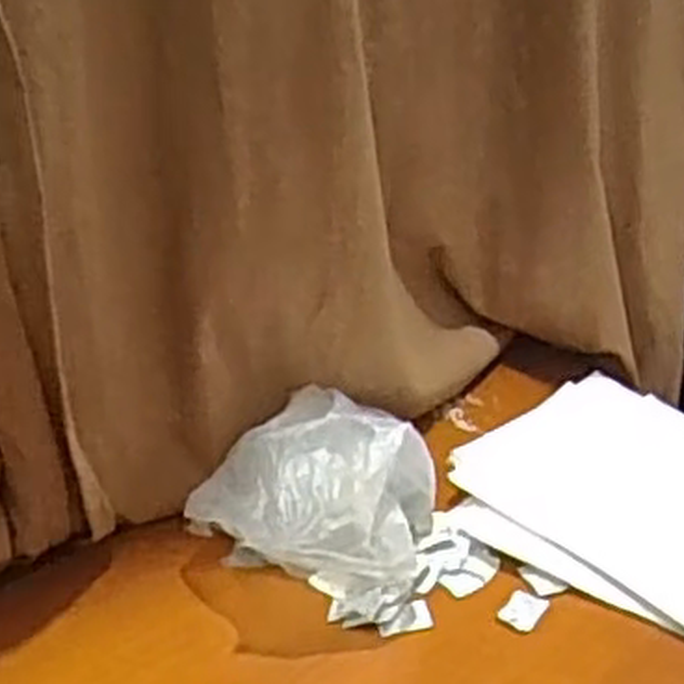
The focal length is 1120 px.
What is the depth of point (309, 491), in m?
0.864
